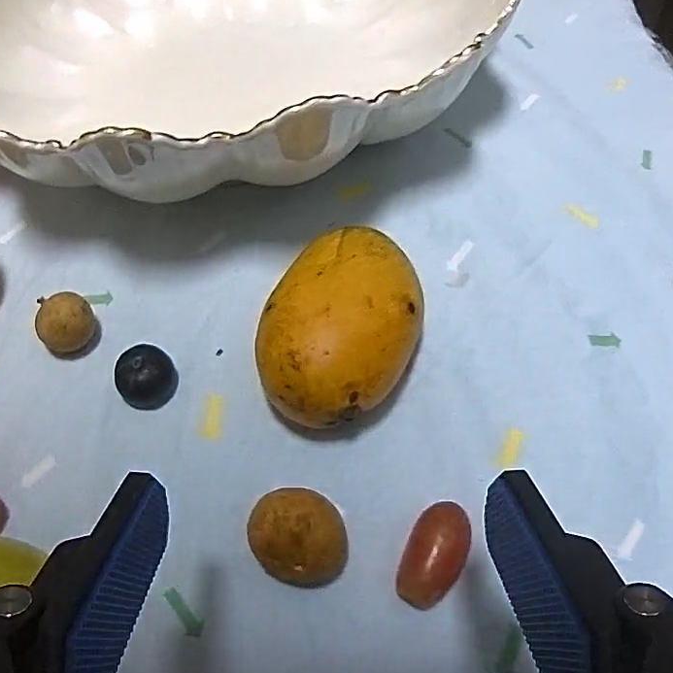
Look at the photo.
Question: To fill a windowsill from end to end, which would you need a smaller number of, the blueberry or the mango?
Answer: The mango

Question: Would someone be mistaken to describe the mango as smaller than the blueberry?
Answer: Yes

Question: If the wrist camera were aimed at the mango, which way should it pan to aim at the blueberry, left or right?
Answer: Left

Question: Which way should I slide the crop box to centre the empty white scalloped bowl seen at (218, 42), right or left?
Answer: Left

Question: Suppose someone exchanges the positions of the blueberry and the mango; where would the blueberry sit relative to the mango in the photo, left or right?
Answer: Right

